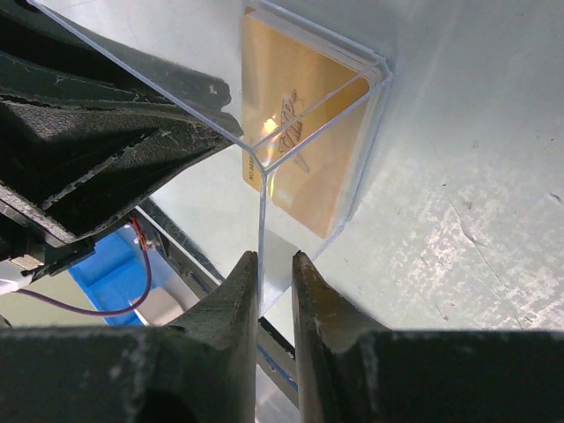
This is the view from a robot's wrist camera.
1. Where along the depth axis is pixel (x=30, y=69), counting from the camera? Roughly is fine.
11 centimeters
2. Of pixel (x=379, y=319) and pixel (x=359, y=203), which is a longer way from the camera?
pixel (x=379, y=319)
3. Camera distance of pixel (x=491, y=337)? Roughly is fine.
3 centimeters
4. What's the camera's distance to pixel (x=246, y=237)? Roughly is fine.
29 centimeters
